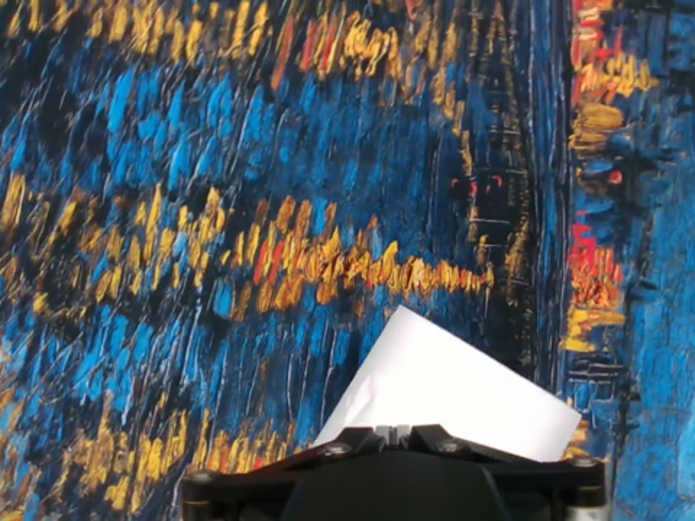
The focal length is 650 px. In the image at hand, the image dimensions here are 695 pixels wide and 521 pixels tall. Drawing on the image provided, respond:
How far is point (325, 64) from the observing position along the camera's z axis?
42.1 centimetres

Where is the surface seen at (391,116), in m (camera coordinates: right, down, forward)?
(0.028, -0.092, 0.419)

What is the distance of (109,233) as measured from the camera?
417 millimetres

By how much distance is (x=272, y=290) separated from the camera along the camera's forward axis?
0.412 metres

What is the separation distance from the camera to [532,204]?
1.358ft

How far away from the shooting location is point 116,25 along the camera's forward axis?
16.62 inches

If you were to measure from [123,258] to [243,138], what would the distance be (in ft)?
0.344

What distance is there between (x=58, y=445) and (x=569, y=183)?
1.171 ft

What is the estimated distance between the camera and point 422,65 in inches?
16.56

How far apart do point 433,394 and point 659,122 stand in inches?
9.82

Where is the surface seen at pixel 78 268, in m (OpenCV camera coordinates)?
(-0.163, 0.005, 0.415)

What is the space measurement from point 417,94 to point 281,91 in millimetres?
86

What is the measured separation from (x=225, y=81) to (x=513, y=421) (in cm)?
27.0

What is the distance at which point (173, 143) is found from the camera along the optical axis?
1.376 ft

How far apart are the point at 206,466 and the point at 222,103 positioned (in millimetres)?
226

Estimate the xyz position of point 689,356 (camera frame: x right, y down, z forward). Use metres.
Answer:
(0.222, 0.063, 0.410)

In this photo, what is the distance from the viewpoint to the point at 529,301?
41.3 centimetres

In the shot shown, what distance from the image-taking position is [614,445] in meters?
0.410
